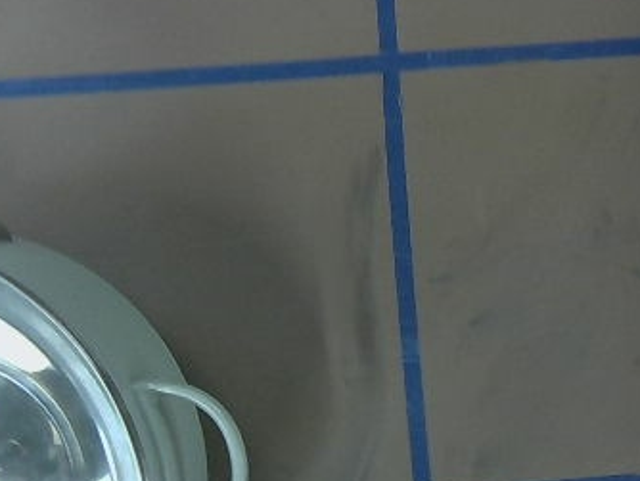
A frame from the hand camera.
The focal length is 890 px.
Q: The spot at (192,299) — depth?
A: It's 48.1 cm away.
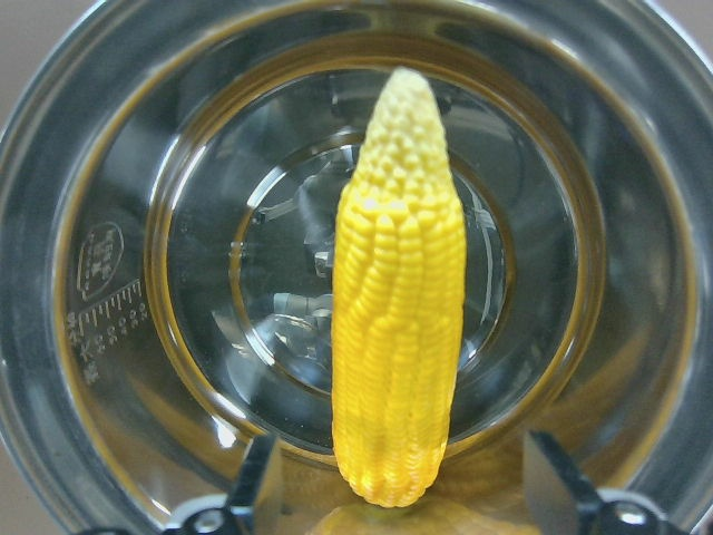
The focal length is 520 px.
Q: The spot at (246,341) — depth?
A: It's 25.1 cm away.
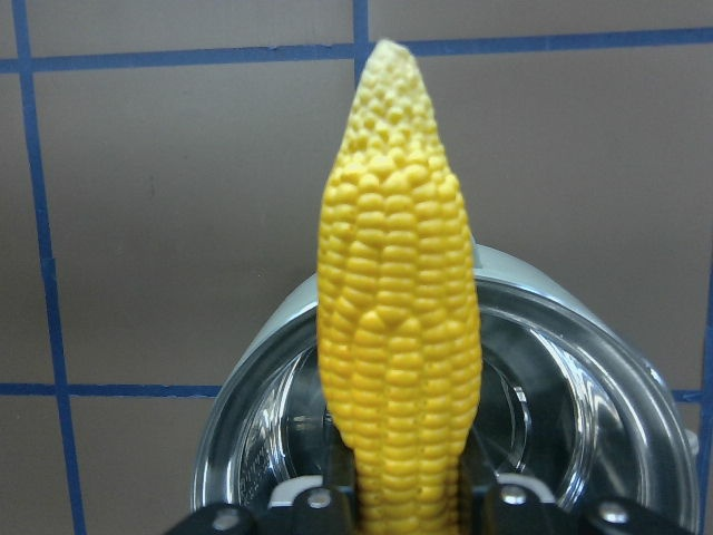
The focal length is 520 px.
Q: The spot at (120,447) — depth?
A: It's 39.6 cm away.
